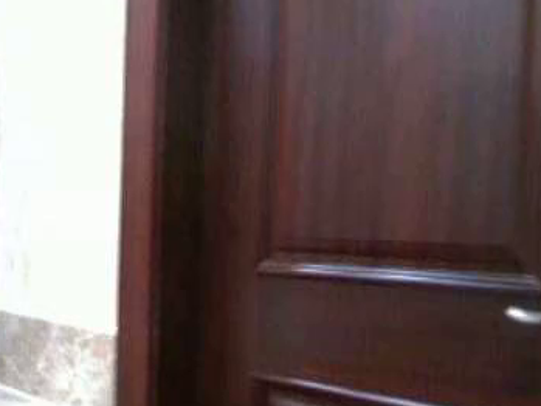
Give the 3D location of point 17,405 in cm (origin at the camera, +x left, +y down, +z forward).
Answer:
(44.0, 26.8, 92.5)

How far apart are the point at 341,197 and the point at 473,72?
228 millimetres

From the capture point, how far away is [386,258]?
0.71 metres

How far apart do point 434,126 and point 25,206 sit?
0.80 m

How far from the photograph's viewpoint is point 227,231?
881 millimetres

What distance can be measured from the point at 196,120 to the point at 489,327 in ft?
1.77

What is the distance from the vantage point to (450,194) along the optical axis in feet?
2.17

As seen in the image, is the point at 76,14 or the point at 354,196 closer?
the point at 354,196

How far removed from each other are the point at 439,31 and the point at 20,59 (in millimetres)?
842

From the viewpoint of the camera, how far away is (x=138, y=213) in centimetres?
83.8

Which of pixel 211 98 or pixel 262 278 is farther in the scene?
pixel 211 98

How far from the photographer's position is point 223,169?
895 mm

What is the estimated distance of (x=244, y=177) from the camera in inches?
34.23

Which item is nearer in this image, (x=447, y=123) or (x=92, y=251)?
(x=447, y=123)

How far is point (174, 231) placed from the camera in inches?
33.73

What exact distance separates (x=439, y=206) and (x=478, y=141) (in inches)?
3.20

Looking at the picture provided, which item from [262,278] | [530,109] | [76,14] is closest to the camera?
[530,109]

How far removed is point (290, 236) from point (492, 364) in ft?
1.12

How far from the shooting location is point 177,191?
86.4 centimetres

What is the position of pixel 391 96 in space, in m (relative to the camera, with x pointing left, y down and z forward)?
(-0.176, -0.115, 0.726)

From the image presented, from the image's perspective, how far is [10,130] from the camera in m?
1.11

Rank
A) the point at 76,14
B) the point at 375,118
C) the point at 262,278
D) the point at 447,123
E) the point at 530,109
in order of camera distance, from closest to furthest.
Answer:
the point at 530,109 → the point at 447,123 → the point at 375,118 → the point at 262,278 → the point at 76,14

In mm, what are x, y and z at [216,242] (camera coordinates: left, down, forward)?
(90, 52, 892)
